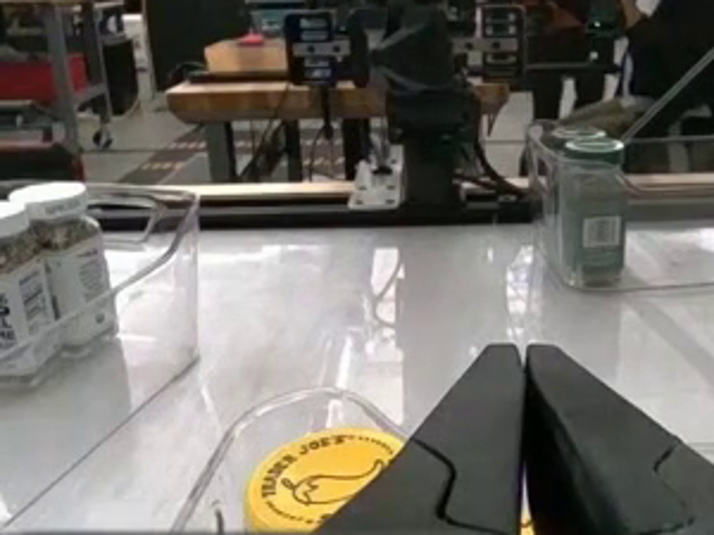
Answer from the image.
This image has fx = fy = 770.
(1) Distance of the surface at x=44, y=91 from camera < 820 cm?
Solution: yep
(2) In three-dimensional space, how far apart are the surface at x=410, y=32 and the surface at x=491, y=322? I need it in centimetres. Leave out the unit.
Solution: 22.3
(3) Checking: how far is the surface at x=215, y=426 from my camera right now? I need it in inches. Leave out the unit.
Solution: 17.9
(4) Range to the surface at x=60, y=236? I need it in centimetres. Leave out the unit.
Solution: 51.6
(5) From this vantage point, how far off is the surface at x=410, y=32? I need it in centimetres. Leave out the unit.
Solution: 56.8
